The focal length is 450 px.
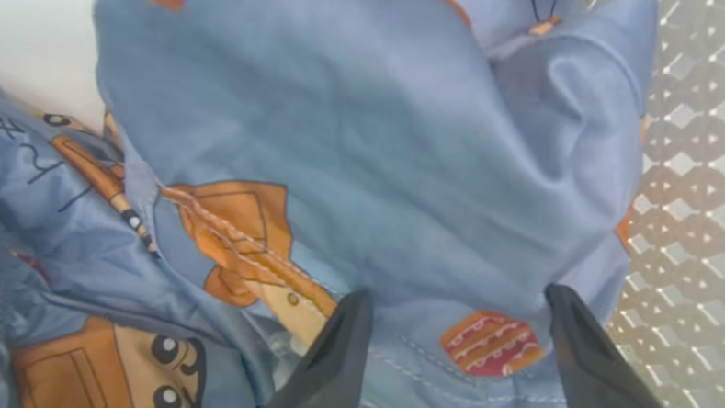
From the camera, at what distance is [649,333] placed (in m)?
0.116

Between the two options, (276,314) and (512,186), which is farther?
(276,314)

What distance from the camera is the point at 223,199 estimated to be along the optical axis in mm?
104

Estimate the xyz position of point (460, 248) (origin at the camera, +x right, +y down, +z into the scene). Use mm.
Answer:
(19, 9, 88)

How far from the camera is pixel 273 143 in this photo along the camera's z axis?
0.094 m

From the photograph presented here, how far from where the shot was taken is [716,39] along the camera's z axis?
88 mm

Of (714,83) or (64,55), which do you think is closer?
(714,83)

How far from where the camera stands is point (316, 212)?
9.7 centimetres

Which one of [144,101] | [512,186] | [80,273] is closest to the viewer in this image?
[512,186]

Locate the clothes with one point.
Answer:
[342,107]

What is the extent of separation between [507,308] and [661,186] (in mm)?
57

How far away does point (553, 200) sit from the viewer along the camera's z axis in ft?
0.255

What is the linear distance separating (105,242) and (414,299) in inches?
3.61

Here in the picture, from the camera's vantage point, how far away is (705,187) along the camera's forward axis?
0.098 meters

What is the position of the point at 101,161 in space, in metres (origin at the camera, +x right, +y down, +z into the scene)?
(-0.074, -0.012, 0.147)

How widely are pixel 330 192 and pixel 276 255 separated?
20 millimetres

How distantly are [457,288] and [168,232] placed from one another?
7.3 cm

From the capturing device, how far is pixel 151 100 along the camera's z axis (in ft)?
0.324
